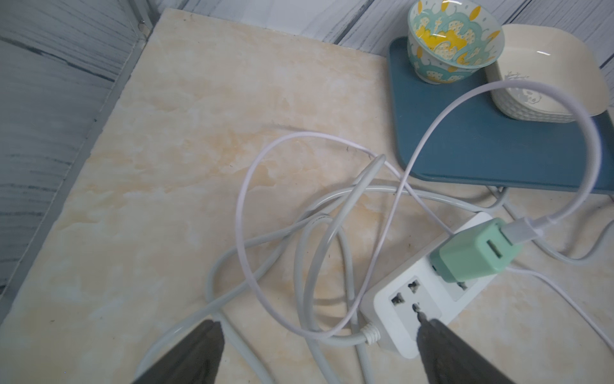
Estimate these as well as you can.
<question>What depth would a depth sensor at the camera report for the white power strip located at (422,299)?</question>
<answer>Its depth is about 168 mm.</answer>
<question>Depth estimate for the spot at pixel (395,236), please.</question>
<answer>217 mm or so.</answer>
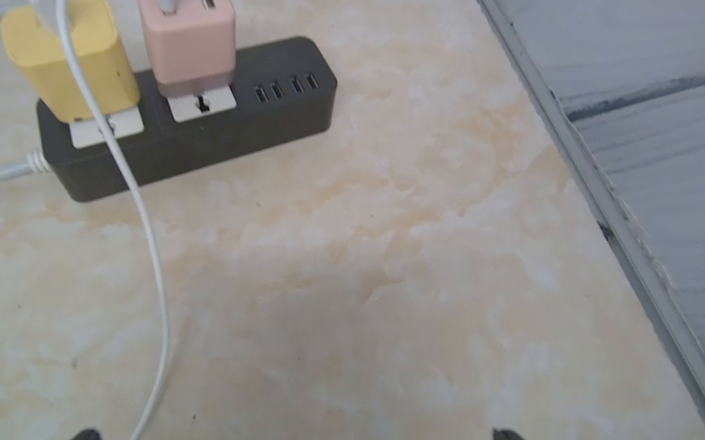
<question>What depth would a depth sensor at the camera report for the spot at pixel (668,164)?</question>
<answer>Its depth is about 277 mm.</answer>
<question>Depth estimate for the spot at pixel (656,368), please.</question>
<answer>222 mm or so.</answer>
